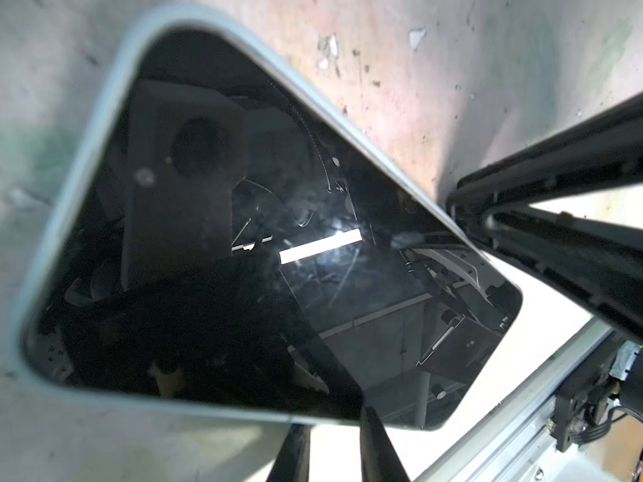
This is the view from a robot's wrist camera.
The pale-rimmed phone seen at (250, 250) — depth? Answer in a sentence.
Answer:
Along the camera's viewing axis, the pale-rimmed phone seen at (250, 250) is 7.3cm out.
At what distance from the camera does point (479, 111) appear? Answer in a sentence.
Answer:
The depth of point (479, 111) is 10.3cm.
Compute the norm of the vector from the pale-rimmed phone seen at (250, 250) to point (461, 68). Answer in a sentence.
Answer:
The distance of the pale-rimmed phone seen at (250, 250) from point (461, 68) is about 9.1cm.
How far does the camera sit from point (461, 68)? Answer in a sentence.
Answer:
Looking through the camera, point (461, 68) is about 9.5cm away.
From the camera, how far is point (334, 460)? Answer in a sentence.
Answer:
Point (334, 460) appears at a camera distance of 10.2cm.
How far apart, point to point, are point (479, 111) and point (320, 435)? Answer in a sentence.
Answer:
Measured in 3D, the distance from point (479, 111) to point (320, 435) is 12.8cm.
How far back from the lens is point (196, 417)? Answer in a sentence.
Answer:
The camera is separated from point (196, 417) by 7.4cm.
